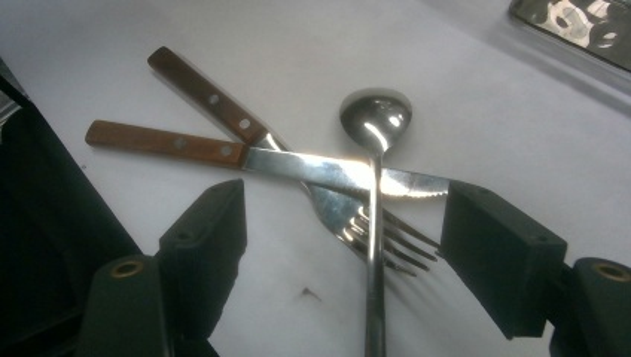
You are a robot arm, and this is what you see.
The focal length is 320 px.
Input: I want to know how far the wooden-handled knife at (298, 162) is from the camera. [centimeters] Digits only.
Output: 16.3
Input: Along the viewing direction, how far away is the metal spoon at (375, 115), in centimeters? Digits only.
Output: 16.6
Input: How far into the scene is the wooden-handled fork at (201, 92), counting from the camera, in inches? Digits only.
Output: 7.3
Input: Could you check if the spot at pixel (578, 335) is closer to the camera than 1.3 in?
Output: no
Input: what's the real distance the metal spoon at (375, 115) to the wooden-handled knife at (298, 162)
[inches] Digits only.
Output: 1.8
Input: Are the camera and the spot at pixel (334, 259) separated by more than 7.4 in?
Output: no
